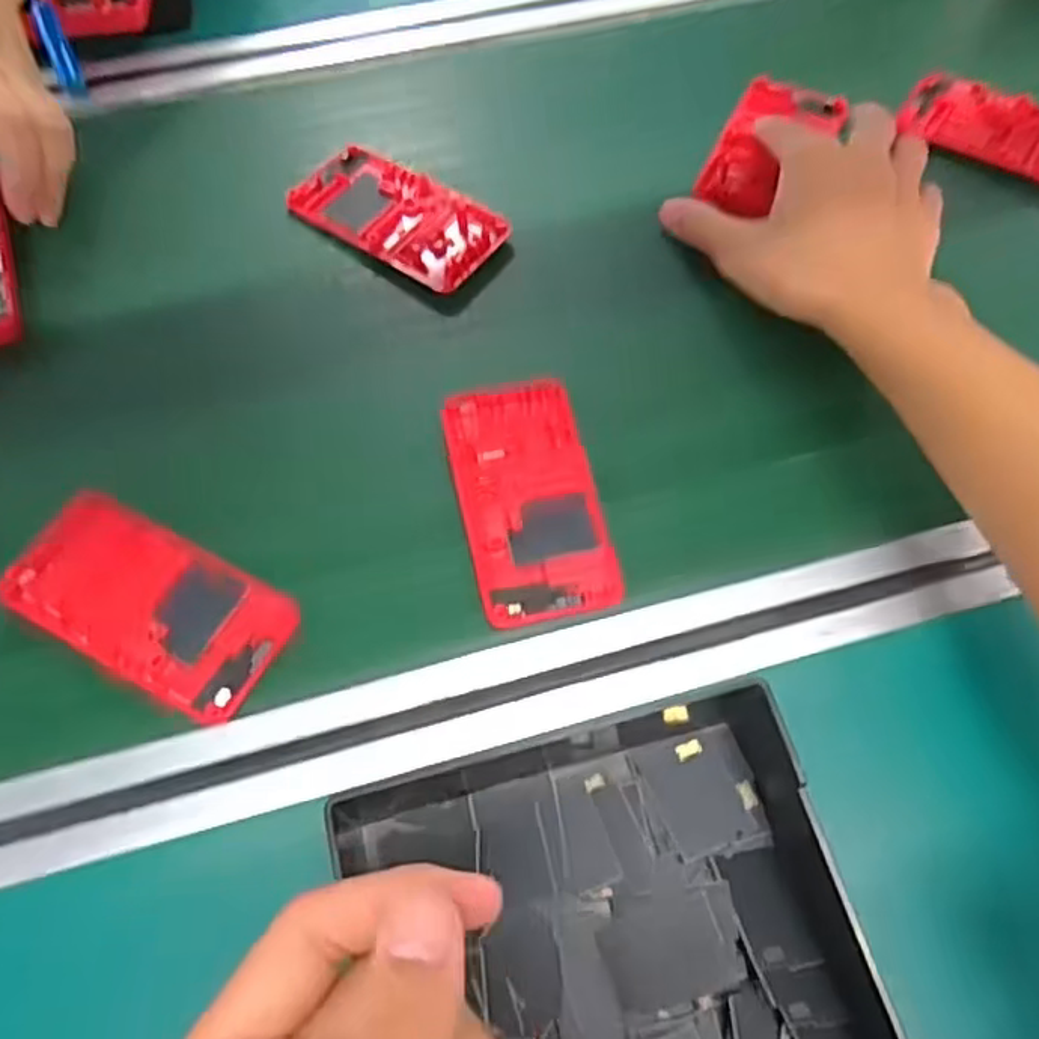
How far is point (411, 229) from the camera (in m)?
0.483
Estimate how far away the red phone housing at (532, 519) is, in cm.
40.6
